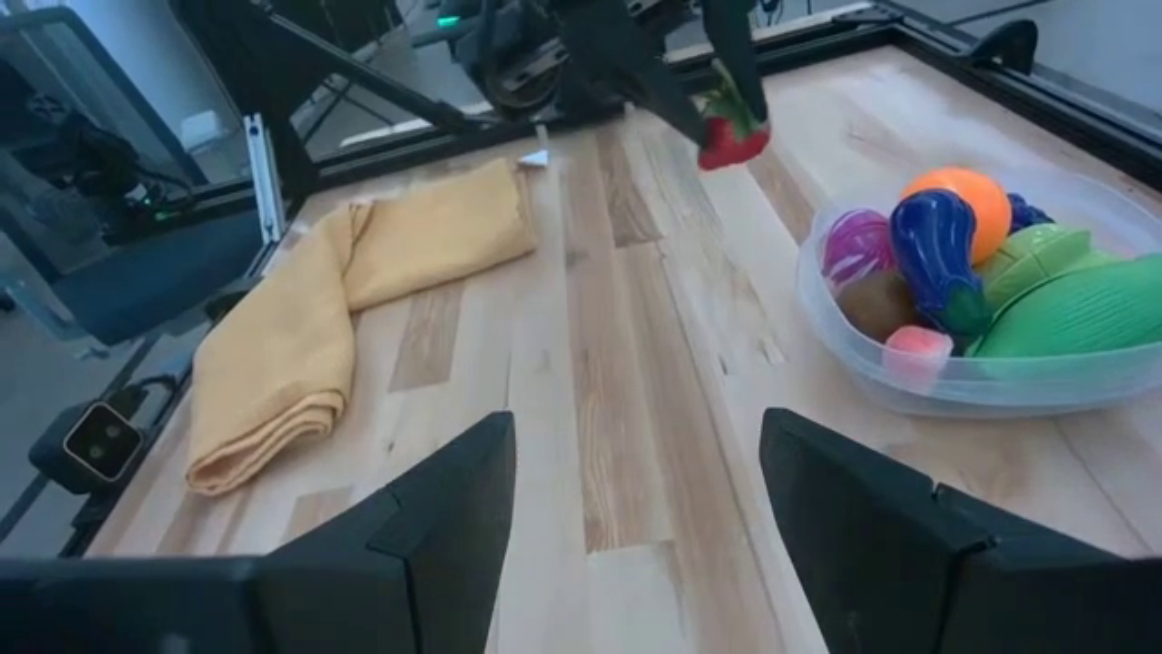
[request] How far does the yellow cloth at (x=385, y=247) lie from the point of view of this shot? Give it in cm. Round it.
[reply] Depth: 56 centimeters.
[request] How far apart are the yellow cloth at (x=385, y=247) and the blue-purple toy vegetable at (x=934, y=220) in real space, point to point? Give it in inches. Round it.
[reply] 18 inches
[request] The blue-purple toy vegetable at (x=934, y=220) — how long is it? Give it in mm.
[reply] It measures roughly 69 millimeters.
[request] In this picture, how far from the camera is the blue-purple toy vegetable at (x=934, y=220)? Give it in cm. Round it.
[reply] 28 centimeters, roughly.
